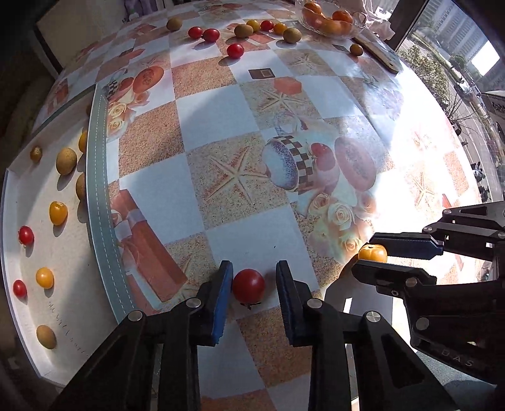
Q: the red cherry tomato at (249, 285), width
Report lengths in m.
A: 0.021 metres.
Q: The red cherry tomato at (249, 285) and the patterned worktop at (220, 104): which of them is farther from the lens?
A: The patterned worktop.
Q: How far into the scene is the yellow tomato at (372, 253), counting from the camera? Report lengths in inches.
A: 4.4 inches.
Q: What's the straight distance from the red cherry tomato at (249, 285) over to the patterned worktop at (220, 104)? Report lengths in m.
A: 0.149 metres.
